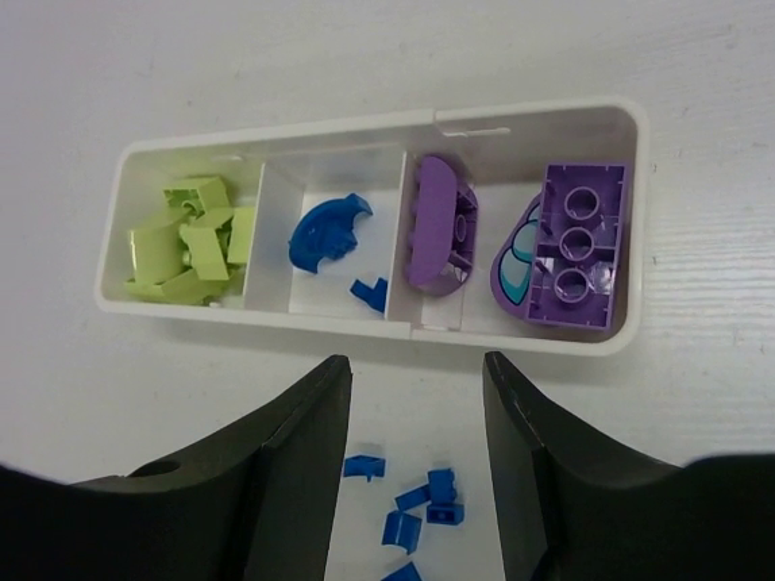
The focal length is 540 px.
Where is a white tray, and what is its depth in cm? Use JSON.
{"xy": [286, 169], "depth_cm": 29.5}
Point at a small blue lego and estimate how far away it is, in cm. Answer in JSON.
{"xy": [400, 524], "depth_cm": 26.2}
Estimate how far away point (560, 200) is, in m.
0.21
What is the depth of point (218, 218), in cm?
29.7
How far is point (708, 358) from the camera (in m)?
0.23
